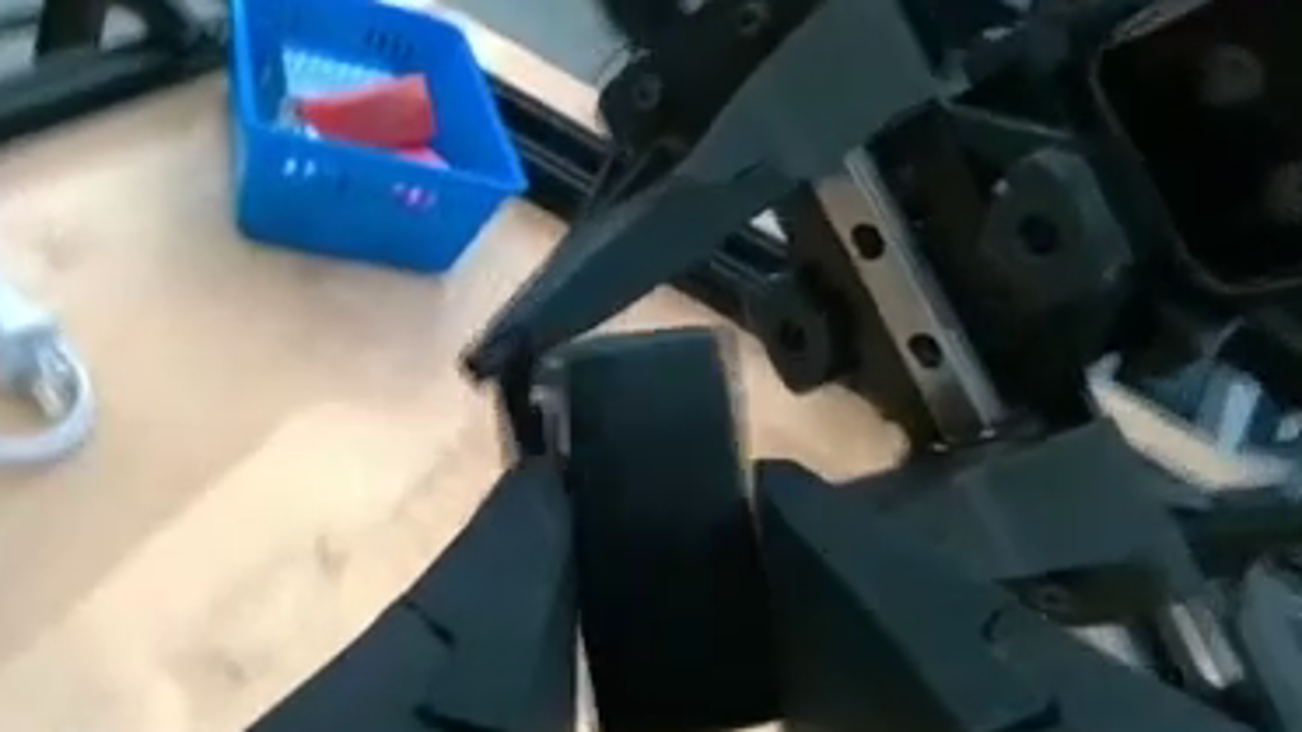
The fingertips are nineteen centimetres off the table.
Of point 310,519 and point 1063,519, point 1063,519 is higher.
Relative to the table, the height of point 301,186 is three centimetres.
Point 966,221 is twenty centimetres above the table.
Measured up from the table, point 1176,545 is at eighteen centimetres.
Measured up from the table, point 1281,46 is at twenty-four centimetres.
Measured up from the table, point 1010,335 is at eighteen centimetres.
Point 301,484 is zero centimetres above the table.
